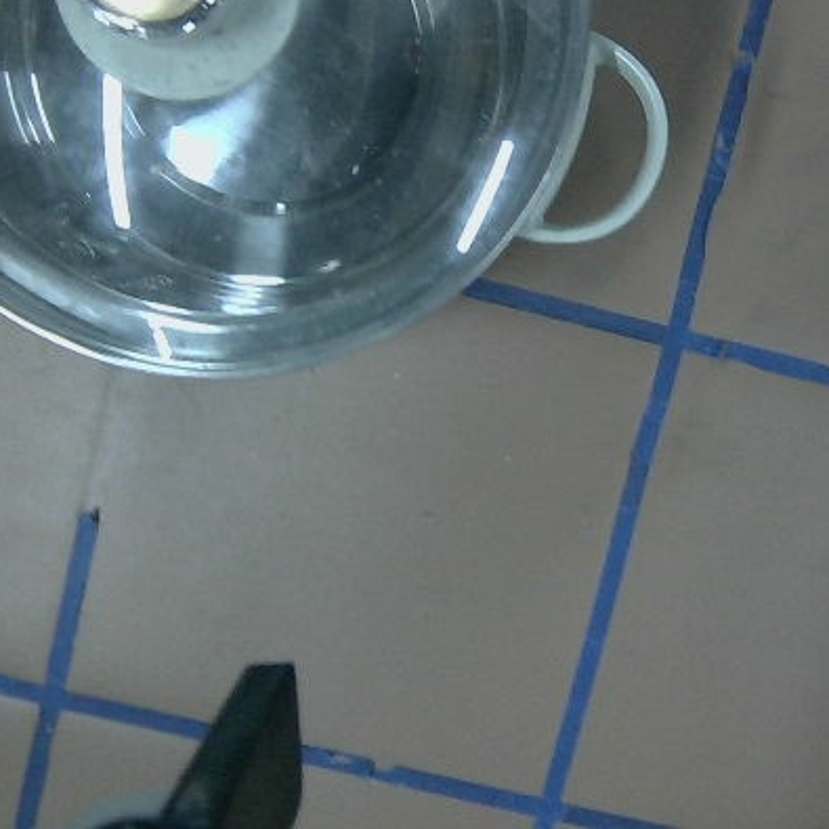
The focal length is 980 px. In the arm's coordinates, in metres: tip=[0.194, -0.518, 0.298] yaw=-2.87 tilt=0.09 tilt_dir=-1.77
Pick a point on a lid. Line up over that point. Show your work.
Lid: pixel (160, 168)
Spot straight below the gripper: (519, 426)
Error right in the picture: about -0.144 m
Error up in the picture: about 0.117 m
Picture right, in the arm's axes = (cos(yaw), sin(yaw)) = (cos(-2.87), sin(-2.87)) = (-0.963, -0.268)
Picture up, in the arm's axes = (-sin(yaw), cos(yaw)) = (0.268, -0.963)
Move = error right * picture right + error up * picture up = -0.144 * (-0.963, -0.268) + 0.117 * (0.268, -0.963) = (0.170, -0.074) m
Goal = tip + move = (0.194, -0.518) + (0.170, -0.074) = (0.364, -0.592) m
Distance to move = sqrt(0.170^2 + (-0.074)^2) = 0.185 m
Already lined up (within 0.02 m)? 0.185 >= 0.02, so no
